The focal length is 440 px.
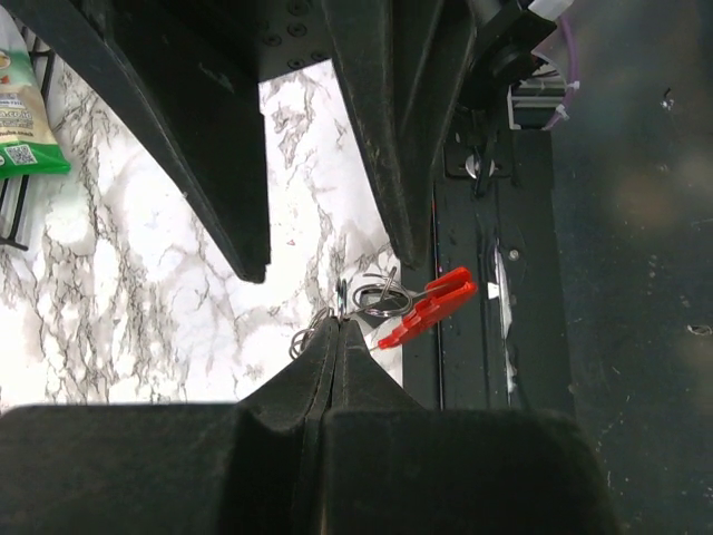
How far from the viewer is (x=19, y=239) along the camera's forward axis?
0.429 meters

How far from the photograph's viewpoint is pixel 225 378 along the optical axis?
1.341 ft

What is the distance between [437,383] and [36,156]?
426mm

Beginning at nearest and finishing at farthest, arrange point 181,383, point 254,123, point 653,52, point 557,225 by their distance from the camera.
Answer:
point 254,123
point 181,383
point 557,225
point 653,52

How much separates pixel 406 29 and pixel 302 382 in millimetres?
92

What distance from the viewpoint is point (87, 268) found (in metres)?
0.425

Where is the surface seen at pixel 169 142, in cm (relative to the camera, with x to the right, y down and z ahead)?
(-5.3, -3.7, 12.1)

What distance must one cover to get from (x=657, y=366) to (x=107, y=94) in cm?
49.0

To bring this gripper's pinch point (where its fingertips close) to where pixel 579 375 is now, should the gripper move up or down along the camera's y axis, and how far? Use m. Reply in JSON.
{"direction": "down", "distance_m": 0.080}

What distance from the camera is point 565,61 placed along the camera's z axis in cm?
48.2

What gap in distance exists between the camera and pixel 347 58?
0.318 ft

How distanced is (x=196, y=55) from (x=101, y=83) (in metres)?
0.030

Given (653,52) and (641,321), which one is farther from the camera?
(653,52)

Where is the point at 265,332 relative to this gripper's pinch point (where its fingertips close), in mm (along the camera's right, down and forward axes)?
(-83, 39, 269)

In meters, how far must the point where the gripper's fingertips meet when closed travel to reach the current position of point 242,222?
0.048

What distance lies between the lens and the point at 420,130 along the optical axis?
12.4 centimetres

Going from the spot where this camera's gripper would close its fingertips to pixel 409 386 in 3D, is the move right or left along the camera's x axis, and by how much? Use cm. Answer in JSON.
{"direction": "right", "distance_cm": 5.4}

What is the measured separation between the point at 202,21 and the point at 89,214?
0.380 meters

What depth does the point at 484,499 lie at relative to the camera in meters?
0.030

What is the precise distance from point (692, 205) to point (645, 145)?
79mm

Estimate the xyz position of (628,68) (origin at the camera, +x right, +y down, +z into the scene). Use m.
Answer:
(0.301, -0.228, 0.482)

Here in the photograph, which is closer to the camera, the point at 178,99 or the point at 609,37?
the point at 178,99

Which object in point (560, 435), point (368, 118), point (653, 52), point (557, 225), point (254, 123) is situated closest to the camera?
point (560, 435)

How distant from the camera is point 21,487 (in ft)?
0.099

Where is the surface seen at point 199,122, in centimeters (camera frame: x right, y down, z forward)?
(-4.8, -4.5, 13.0)

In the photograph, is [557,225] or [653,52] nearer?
[557,225]

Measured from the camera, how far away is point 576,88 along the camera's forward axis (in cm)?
46.8
